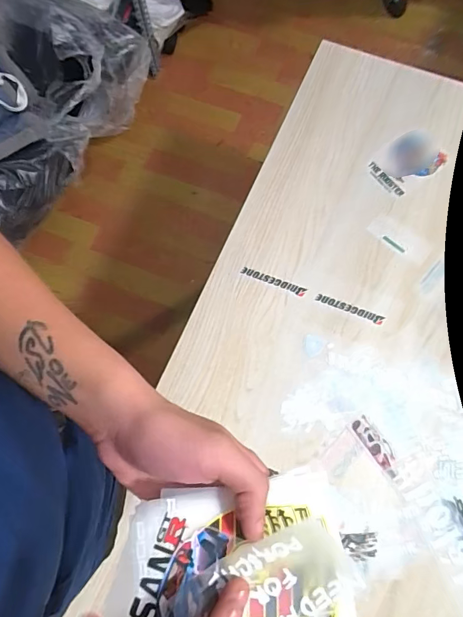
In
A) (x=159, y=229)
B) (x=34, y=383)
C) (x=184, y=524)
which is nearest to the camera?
(x=184, y=524)

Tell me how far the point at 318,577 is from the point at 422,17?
1.87 m

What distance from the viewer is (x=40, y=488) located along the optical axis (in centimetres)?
27.6

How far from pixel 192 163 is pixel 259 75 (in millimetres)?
421

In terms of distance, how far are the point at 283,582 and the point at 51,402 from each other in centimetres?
17.8

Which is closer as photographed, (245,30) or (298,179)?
(298,179)

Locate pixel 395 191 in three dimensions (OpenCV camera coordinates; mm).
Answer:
(243, -174, 612)

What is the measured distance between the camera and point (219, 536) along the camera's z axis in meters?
0.24

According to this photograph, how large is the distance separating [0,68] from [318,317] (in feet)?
3.61

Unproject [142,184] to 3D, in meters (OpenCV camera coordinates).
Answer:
(-0.321, -0.449, 1.490)

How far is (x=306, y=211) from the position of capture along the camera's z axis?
0.61 metres

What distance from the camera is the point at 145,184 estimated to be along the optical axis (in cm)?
149.0

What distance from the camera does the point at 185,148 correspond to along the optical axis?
148.9 cm

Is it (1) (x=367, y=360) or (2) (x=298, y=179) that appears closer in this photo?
(1) (x=367, y=360)

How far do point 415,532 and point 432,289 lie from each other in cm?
31.2

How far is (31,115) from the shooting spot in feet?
3.75

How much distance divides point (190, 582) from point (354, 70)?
0.72 meters

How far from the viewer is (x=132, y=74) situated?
1297 mm

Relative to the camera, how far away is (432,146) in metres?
0.62

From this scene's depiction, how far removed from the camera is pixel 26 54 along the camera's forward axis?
46.44 inches

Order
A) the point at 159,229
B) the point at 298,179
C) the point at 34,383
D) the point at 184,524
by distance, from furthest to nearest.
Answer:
the point at 159,229
the point at 298,179
the point at 34,383
the point at 184,524

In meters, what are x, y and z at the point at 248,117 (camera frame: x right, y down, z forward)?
(0.060, -0.684, 1.477)
